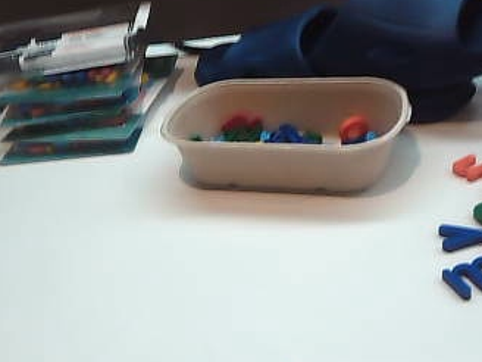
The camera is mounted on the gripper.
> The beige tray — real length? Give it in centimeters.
17.5cm
